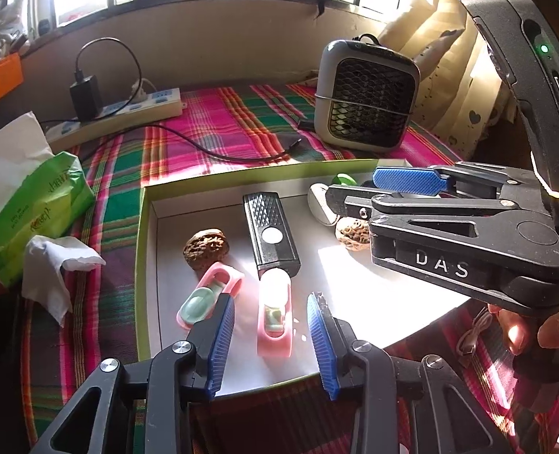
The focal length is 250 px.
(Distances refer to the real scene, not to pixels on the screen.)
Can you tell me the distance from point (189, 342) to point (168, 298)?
7.7 centimetres

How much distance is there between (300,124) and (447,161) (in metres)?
0.24

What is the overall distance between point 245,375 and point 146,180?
0.20m

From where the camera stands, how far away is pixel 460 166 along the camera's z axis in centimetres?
13.6

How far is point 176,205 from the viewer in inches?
7.13

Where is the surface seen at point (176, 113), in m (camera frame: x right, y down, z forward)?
(-0.149, -0.168, 0.315)

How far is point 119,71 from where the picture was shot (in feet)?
1.14

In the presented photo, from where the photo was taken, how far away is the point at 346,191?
0.14 m

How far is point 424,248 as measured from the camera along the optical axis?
75 millimetres

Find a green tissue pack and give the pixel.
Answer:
[40,207]

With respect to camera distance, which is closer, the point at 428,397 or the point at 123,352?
the point at 428,397

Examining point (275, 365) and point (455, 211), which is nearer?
point (455, 211)

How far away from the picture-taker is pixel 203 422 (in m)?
0.10

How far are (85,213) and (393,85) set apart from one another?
0.34m

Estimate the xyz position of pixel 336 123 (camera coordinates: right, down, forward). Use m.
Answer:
(0.064, -0.116, 0.255)

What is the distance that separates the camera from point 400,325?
145 mm

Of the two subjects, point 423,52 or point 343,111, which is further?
point 423,52

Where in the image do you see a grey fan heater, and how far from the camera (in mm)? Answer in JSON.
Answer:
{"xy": [367, 103], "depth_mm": 236}

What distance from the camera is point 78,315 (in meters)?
0.12
